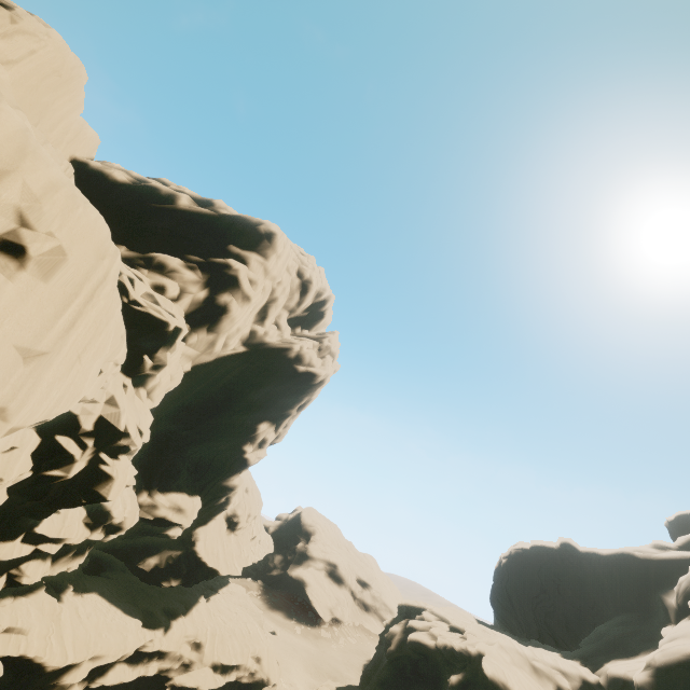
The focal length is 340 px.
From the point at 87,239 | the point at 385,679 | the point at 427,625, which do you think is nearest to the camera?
the point at 87,239

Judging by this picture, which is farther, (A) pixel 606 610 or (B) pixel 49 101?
(A) pixel 606 610

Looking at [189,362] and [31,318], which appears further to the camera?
[189,362]

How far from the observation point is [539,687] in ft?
84.1

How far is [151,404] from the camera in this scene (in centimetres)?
2223

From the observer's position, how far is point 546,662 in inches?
1093

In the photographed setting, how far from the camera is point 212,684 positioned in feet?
113

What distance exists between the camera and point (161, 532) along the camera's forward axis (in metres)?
34.7

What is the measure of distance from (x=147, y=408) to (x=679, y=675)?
39690mm

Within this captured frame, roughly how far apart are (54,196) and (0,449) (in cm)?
884

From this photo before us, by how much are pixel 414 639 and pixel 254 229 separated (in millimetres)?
41863

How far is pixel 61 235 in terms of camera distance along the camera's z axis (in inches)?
411

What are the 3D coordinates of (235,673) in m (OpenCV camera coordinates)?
(-12.13, 36.40, 38.25)

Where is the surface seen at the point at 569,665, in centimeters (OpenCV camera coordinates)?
(1846, 2634, 2833)

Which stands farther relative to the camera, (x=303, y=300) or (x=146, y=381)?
(x=303, y=300)

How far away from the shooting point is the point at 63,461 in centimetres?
1557

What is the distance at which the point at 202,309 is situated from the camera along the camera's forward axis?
25344 millimetres

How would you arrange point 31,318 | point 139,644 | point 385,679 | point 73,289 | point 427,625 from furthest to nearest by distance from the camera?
1. point 427,625
2. point 385,679
3. point 139,644
4. point 73,289
5. point 31,318

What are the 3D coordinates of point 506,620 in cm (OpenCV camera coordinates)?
(2259, 3860, 4834)

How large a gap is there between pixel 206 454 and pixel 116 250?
2790 cm

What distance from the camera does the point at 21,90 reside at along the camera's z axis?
16141 millimetres

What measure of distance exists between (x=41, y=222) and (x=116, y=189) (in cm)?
1956

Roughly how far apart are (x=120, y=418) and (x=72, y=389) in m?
7.01
